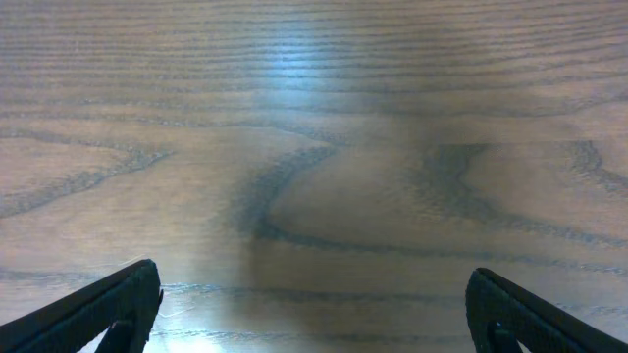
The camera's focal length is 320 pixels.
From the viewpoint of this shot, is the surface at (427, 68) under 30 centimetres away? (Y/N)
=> Y.
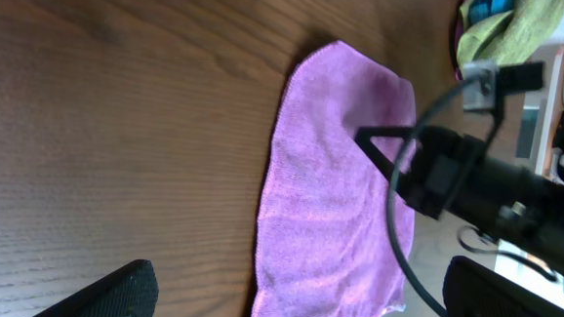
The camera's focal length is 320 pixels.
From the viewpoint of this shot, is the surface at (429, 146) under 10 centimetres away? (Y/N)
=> N.
